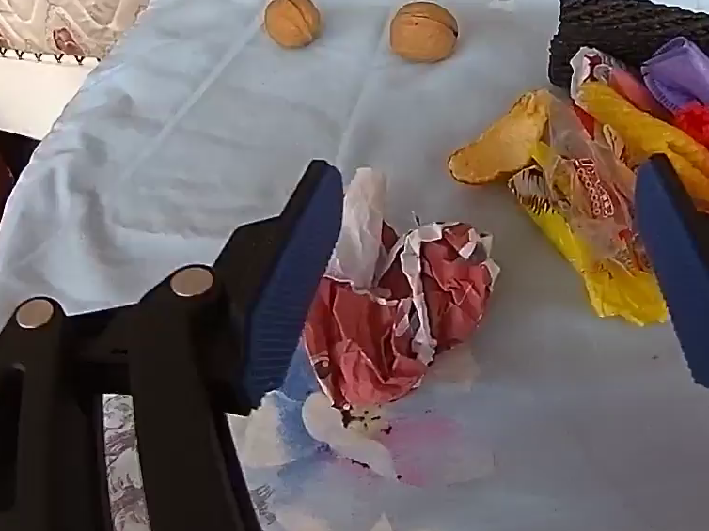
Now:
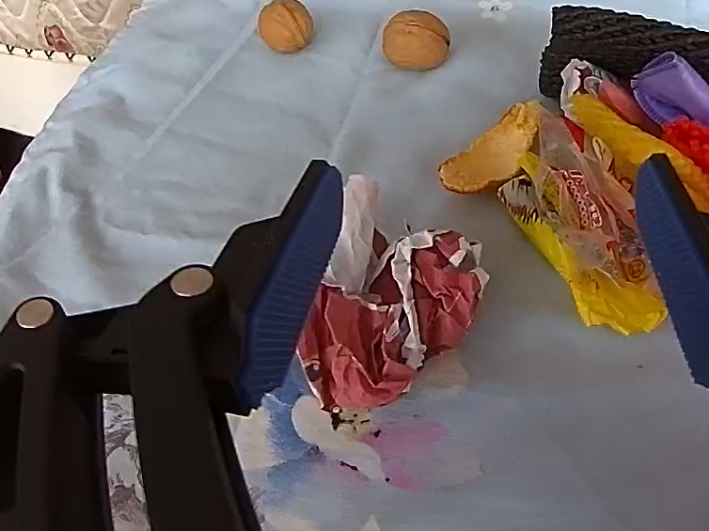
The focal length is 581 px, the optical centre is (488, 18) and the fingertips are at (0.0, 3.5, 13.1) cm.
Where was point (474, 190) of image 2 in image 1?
[484, 181]
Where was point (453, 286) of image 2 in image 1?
[463, 278]
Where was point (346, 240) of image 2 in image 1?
[354, 234]
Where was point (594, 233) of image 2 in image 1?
[607, 222]
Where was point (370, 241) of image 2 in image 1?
[378, 234]
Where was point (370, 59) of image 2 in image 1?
[377, 52]
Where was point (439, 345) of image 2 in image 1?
[450, 339]
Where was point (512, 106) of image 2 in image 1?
[521, 95]
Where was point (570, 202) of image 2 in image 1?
[581, 191]
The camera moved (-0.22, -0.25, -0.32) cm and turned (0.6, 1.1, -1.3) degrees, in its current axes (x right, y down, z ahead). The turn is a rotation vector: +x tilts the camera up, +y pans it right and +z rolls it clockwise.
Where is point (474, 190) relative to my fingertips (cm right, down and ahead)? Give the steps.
In image 1: (484, 181)
Lens distortion: small
With the camera's turn undone = (484, 181) rotated by (-0.6, -1.1, 1.3) degrees = (469, 187)
Shift in x = 469 - 474 = -5 px, too small to triangulate
Estimated depth ≈ 24.6 cm
Right of the camera ≈ -0.6 cm
Down from the camera ≈ 7.5 cm
Offset = (right, down, depth) - fingertips = (-0.6, 7.5, 24.6) - (0.0, 3.5, 13.1) = (-0.6, 4.0, 11.5) cm
Between the fingers? no
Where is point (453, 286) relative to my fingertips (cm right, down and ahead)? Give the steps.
In image 1: (463, 278)
Lens distortion: too large to triangulate
Estimated depth ≈ 19.0 cm
Right of the camera ≈ -1.2 cm
Down from the camera ≈ 9.5 cm
Offset = (right, down, depth) - fingertips = (-1.2, 9.5, 19.0) - (0.0, 3.5, 13.1) = (-1.2, 6.0, 5.9) cm
Between the fingers? no
